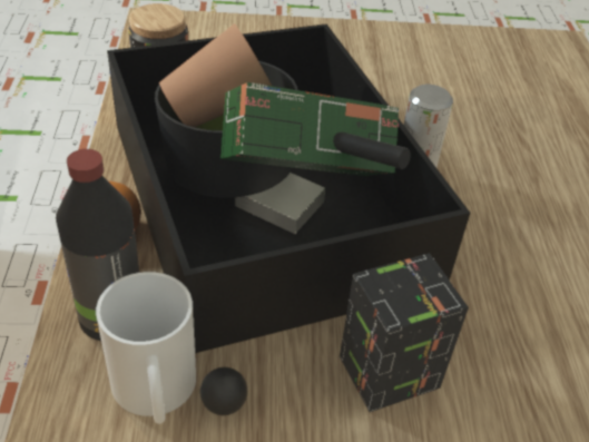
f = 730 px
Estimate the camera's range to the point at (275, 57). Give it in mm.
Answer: 1019 millimetres.
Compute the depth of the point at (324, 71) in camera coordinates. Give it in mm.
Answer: 1044 millimetres.
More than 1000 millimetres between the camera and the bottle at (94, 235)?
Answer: Nope.
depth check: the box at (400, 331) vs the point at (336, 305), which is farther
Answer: The point at (336, 305).
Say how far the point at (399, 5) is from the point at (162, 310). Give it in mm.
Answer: 2188 millimetres.
